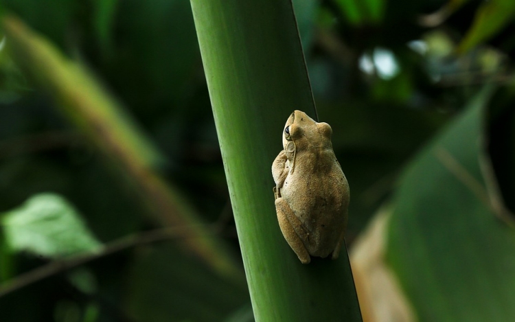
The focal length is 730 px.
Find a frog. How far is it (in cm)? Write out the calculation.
Location: (310, 189)
Opposite edges: (301, 111), (317, 255)
Size in pixels = sqrt((317 - 301)**2 + (255 - 111)**2) = 145 px
Physical size ~ 4.8 cm
Depth = focal length * physical size / size in pixels = 730 * 4.8 / 145 = 24.2 cm
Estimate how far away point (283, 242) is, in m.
0.208
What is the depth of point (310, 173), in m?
0.251
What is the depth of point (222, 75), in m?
0.208
